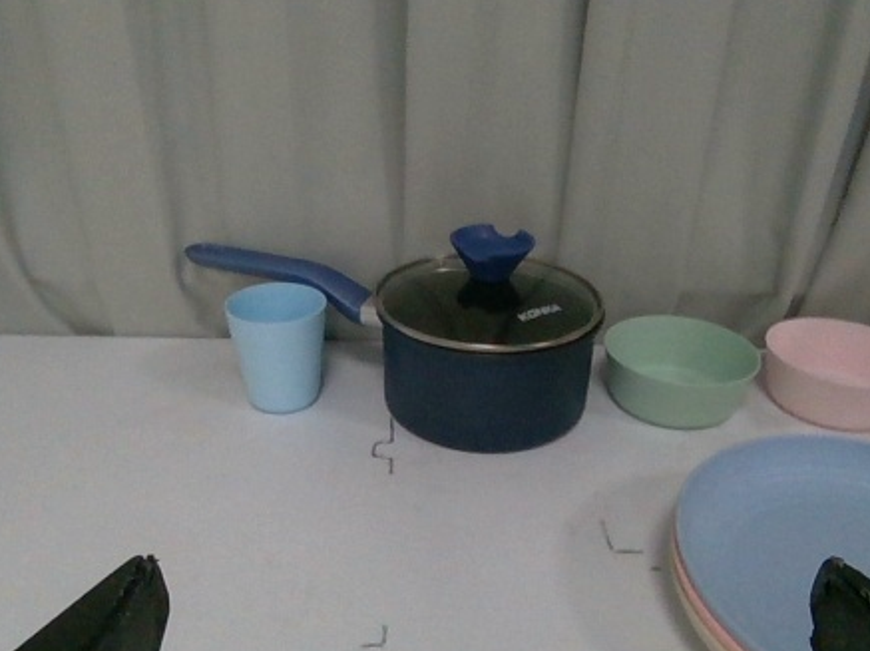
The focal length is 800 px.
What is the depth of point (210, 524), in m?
0.511
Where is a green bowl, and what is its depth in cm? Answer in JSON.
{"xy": [667, 385], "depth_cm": 58.2}
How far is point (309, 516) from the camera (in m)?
0.518
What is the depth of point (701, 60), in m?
0.558
